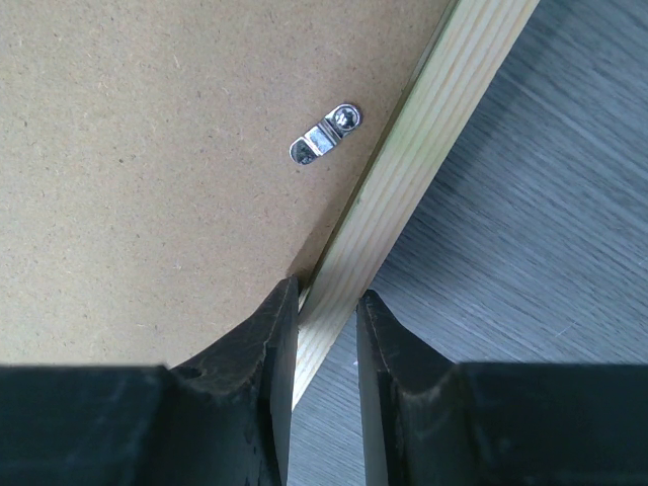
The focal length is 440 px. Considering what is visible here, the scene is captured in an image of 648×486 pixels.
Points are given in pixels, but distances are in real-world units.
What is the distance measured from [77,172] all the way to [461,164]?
0.128 m

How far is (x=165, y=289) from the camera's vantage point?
6.69 inches

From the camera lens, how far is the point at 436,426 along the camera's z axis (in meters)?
0.031

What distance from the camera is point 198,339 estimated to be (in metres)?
0.180

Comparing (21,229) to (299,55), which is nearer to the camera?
(299,55)

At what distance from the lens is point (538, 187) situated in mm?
128

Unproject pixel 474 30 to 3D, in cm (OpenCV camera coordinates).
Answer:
(3.5, -4.9, 10.0)

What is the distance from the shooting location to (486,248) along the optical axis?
0.462ft

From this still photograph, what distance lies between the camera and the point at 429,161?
0.379 ft

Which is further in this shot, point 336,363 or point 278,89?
point 278,89

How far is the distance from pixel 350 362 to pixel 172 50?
103 millimetres

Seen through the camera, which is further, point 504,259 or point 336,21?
point 504,259

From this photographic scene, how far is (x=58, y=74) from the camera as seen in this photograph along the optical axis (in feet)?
0.452

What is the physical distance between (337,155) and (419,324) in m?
0.070

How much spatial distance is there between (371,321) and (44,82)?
0.127 m

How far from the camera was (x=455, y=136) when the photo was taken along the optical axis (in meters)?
0.112

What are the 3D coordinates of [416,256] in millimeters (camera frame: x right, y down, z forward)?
(31, 5, 148)

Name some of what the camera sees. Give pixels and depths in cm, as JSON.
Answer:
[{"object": "small shiny metal turn clip", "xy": [325, 134], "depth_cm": 12.9}]
